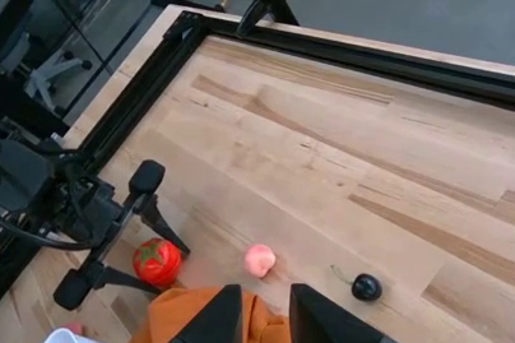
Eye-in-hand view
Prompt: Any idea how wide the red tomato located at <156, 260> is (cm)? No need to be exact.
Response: That'd be about 5 cm.

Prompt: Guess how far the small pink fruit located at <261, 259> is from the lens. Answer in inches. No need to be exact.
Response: That's 16 in.

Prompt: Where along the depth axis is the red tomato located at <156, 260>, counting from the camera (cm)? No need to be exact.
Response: Depth: 47 cm.

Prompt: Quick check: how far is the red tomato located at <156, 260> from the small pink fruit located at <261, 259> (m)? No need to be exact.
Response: My estimate is 0.13 m.

